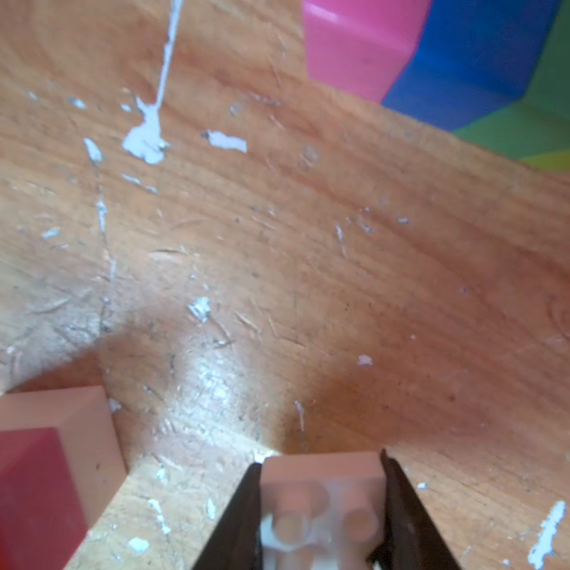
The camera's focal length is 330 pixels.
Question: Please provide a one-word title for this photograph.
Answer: Blocks

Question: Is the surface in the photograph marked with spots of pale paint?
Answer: Yes, it is.

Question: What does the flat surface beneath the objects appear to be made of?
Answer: The surface appears to be made of wood.

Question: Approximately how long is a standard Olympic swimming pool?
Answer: A standard Olympic swimming pool is 50 metres long.

